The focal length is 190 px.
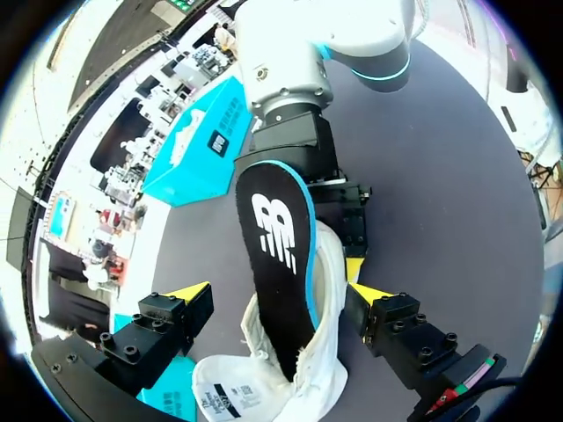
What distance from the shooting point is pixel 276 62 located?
0.434ft

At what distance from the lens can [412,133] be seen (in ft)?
0.763

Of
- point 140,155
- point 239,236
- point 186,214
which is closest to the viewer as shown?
point 239,236

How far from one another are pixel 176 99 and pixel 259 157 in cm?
658.6

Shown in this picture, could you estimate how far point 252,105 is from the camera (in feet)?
0.529

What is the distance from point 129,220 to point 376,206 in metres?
4.928

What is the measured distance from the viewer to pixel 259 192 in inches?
4.82

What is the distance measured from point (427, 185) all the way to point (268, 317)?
0.852 feet

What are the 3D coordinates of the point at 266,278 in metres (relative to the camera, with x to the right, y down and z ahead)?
(-0.011, 0.049, 0.140)

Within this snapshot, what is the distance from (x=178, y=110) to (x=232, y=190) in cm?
619.9

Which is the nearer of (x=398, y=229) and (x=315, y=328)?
(x=315, y=328)

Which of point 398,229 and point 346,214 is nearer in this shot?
point 346,214

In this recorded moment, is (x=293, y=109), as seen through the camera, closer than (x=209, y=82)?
Yes

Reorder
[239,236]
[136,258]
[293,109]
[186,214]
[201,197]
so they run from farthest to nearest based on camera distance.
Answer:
[136,258]
[186,214]
[201,197]
[239,236]
[293,109]

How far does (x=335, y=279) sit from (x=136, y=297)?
11.902 feet

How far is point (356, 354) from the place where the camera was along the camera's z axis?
170 mm

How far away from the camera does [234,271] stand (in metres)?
0.326

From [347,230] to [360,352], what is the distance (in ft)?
0.526

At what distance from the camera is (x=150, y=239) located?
8.524 ft

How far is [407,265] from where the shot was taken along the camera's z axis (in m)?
0.183

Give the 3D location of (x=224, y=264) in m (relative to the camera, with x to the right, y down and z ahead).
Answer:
(-0.108, 0.096, 0.346)

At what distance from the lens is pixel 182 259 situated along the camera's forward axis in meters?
0.434

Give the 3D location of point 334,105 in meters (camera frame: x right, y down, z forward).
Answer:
(0.123, -0.247, 0.351)
